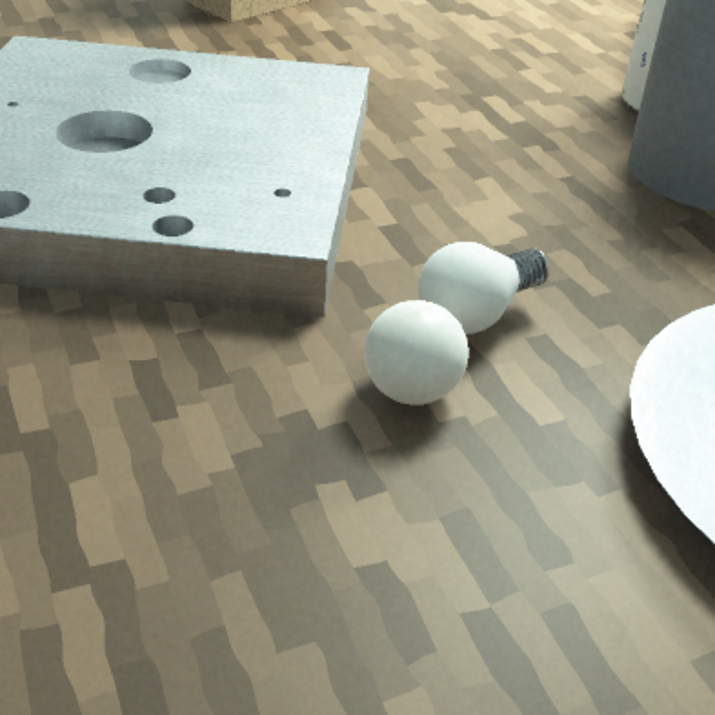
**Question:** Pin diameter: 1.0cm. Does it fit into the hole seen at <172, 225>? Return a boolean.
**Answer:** True

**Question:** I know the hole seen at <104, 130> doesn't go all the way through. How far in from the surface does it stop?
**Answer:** About 1.5cm.

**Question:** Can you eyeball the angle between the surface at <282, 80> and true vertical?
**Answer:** About 90°.

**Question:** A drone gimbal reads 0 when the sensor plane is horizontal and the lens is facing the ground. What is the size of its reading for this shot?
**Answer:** About 51°.

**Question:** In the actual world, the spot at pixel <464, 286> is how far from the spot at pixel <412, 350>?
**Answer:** About 5.1cm.

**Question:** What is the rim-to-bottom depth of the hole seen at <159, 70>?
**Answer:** About 0.7cm.

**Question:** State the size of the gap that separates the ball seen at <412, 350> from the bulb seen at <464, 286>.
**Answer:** About 1.2cm.

